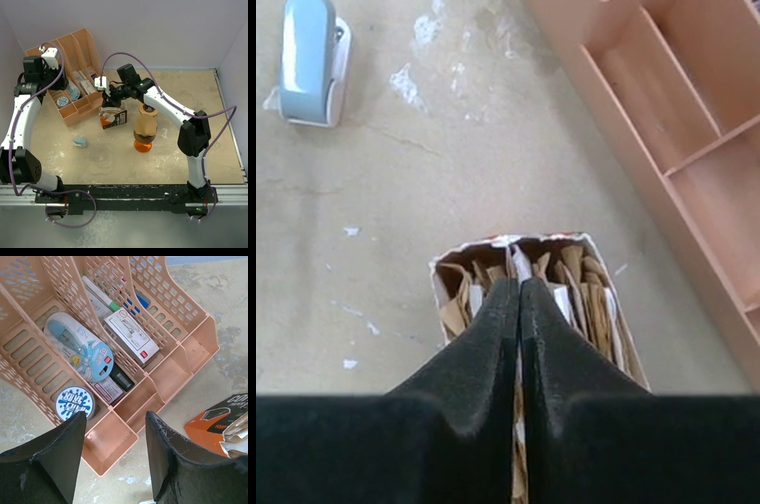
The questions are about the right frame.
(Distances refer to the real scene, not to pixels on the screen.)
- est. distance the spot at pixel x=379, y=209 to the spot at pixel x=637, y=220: 14.6 cm
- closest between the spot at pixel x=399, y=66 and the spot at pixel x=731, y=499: the spot at pixel x=731, y=499
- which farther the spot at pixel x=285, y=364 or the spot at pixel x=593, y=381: the spot at pixel x=285, y=364
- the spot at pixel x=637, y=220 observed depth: 34.6 cm
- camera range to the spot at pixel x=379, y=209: 33.7 cm
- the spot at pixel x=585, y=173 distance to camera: 34.7 cm
